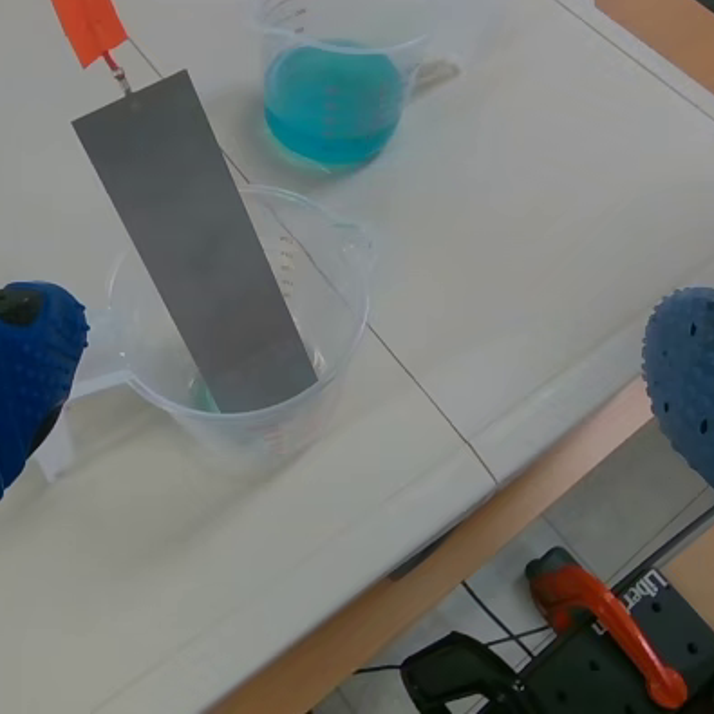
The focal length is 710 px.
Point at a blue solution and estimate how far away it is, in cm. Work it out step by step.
Pixel: (335, 103)
Edges: (264, 99), (400, 114)
Size in pixels = sqrt((400 - 264)**2 + (114 - 99)**2) = 137 px
Actual size ~ 7.3 cm
Distance from the camera = focal length * actual size / size in pixels = 710 * 7.3 / 137 = 37.8 cm
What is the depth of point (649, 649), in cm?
44.4
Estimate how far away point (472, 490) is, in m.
0.303
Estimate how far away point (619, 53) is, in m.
0.444
